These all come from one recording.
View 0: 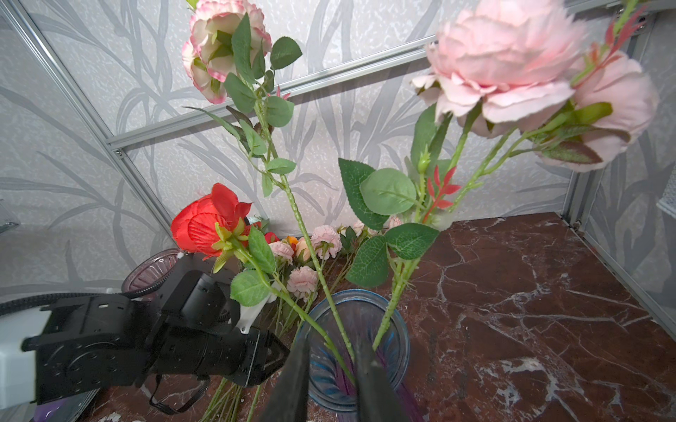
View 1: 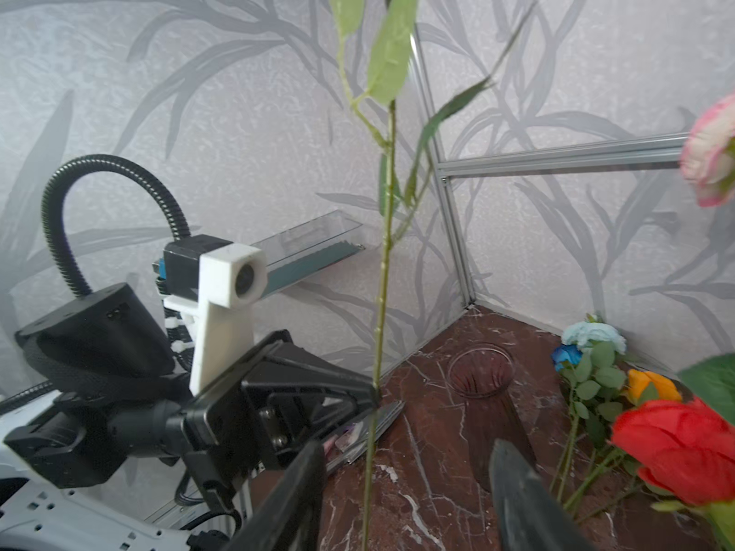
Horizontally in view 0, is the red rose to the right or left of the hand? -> left
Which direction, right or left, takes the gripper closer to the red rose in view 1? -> right
